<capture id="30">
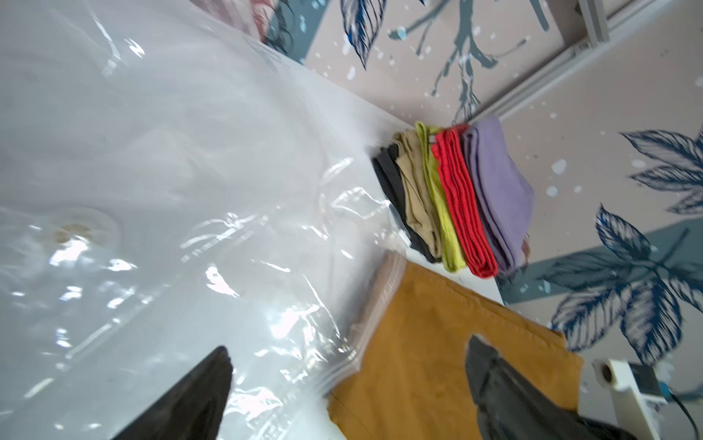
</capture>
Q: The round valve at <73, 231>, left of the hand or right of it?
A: left
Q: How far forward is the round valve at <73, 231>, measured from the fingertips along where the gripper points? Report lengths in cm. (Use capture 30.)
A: 11.7 centimetres
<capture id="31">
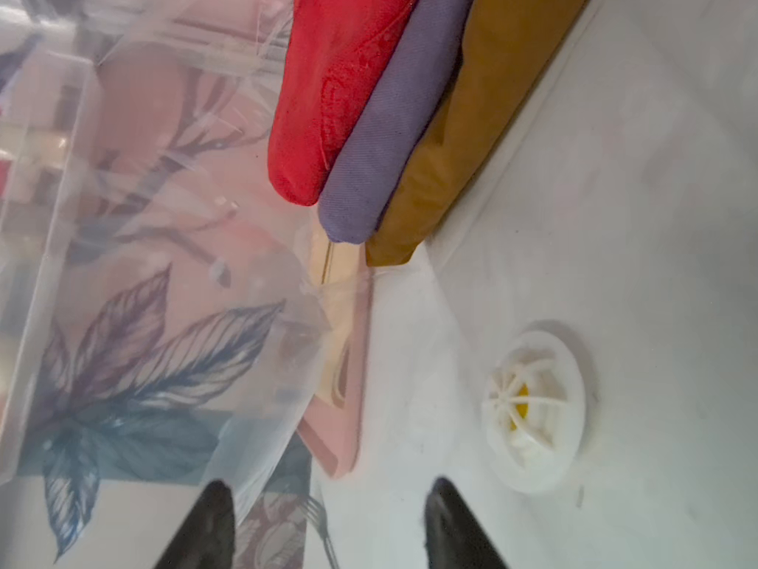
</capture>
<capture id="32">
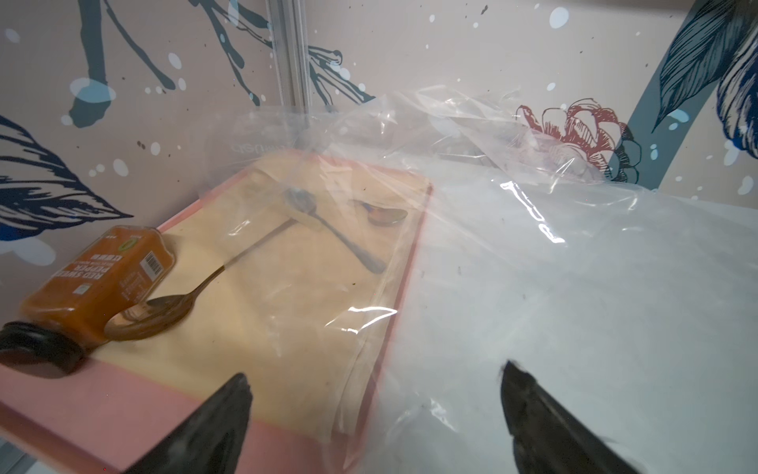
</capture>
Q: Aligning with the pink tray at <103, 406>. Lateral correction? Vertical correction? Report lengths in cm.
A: left: 17.3 centimetres; down: 8.0 centimetres
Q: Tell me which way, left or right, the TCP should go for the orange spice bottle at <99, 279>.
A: left
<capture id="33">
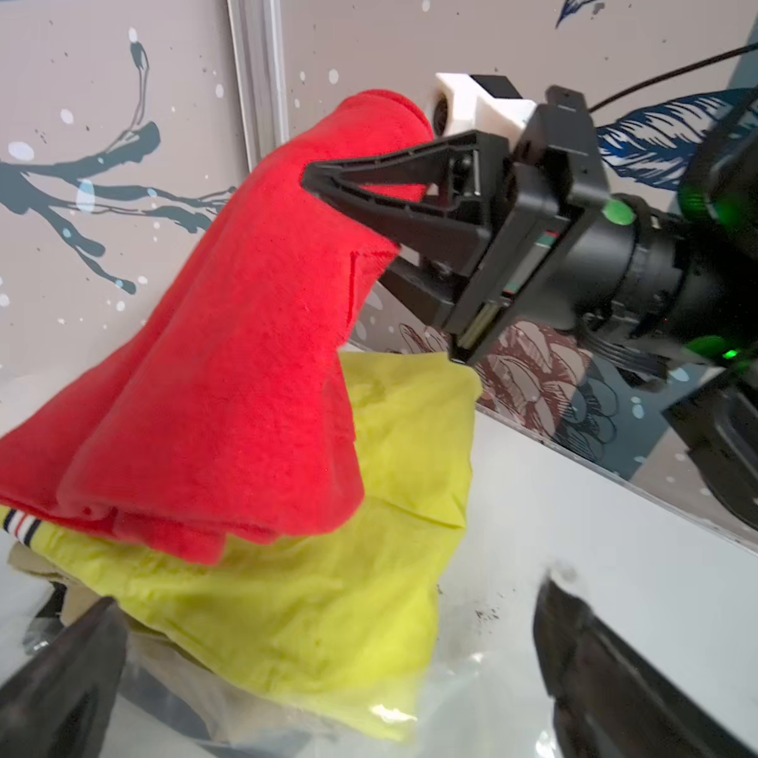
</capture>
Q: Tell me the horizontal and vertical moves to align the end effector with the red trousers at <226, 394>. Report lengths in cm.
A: left: 3.3 centimetres; up: 2.1 centimetres
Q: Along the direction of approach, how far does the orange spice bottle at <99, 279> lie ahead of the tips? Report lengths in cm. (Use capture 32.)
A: 9.8 centimetres
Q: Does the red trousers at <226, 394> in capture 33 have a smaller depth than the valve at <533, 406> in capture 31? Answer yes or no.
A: yes
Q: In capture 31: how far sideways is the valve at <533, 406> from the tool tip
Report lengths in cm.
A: right: 8.4 centimetres
